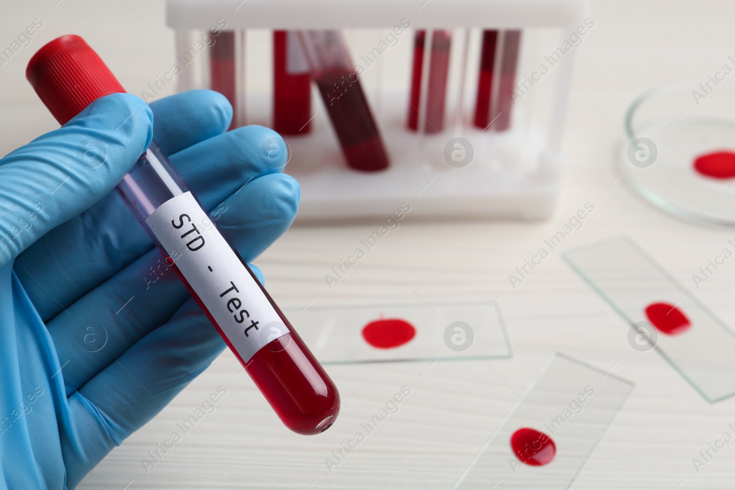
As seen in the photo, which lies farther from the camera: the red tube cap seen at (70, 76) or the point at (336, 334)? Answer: The point at (336, 334).
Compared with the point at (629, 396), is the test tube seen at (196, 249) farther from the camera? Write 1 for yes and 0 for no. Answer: 0
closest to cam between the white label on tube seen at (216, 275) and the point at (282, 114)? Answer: The white label on tube seen at (216, 275).
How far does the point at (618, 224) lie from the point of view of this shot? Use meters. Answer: 0.327 meters.
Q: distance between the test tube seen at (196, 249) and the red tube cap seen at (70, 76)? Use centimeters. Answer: 4.9 centimeters.
